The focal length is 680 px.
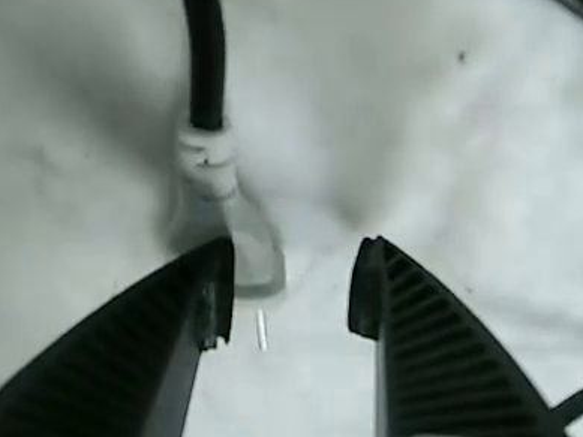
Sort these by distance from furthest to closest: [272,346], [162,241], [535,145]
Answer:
[272,346] > [162,241] > [535,145]

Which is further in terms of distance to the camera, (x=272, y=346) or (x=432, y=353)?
(x=272, y=346)

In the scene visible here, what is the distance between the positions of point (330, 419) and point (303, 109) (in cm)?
9.6

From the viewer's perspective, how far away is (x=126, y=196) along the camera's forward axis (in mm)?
123

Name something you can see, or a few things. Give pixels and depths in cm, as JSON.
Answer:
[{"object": "two-prong plug", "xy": [227, 211], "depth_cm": 11.9}]

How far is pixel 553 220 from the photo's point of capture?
0.122 meters

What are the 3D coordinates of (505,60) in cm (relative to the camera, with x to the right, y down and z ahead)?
(3.1, -2.3, 9.9)

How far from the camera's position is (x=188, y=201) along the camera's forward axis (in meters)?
0.119

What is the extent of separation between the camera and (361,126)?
10.9cm

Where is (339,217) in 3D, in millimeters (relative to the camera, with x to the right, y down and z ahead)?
(9, 0, 124)

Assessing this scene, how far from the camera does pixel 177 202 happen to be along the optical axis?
122mm

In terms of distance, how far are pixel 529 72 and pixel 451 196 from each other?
27mm

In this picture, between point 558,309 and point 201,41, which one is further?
point 558,309

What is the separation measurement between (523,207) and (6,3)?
3.54 inches

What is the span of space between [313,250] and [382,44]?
0.046 metres

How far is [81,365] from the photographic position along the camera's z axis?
0.096m

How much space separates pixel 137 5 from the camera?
0.095 m

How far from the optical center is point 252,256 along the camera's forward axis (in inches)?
4.99
